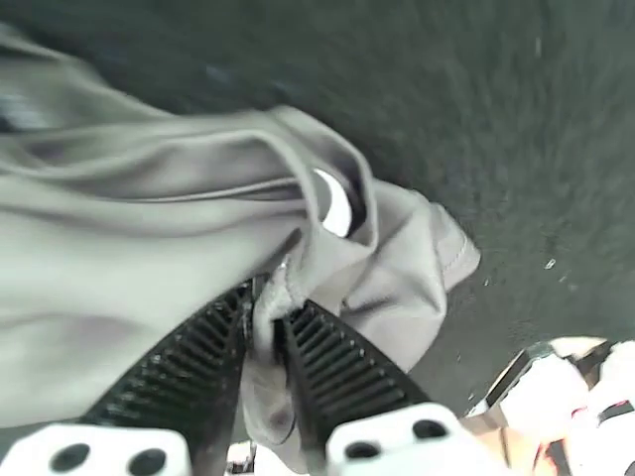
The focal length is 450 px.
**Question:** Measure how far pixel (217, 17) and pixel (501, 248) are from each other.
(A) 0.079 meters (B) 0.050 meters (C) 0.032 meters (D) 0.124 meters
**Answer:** (D)

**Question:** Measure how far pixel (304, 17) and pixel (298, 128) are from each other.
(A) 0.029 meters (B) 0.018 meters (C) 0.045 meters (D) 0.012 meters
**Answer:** (A)

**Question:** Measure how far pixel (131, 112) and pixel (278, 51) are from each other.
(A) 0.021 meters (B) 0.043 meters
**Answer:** (B)

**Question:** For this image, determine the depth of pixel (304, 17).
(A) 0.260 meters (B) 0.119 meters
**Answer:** (B)

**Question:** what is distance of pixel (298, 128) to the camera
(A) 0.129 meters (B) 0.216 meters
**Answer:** (A)

